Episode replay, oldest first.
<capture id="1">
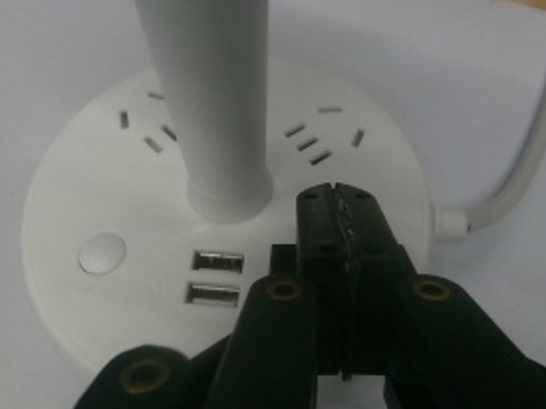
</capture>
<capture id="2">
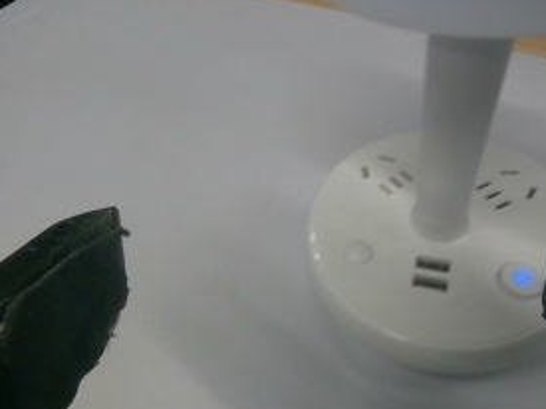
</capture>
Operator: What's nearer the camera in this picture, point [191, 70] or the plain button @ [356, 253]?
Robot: The plain button @ [356, 253].
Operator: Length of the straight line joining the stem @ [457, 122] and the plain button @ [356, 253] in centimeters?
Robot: Approx. 7.2 centimeters.
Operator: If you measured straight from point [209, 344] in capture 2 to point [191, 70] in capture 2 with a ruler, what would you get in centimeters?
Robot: Approx. 22.7 centimeters.
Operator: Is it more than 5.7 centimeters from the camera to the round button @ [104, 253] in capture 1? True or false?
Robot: True.
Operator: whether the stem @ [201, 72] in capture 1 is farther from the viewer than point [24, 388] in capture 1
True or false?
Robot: False.
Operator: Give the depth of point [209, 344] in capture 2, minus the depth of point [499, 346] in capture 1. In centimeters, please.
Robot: 14.1 centimeters.
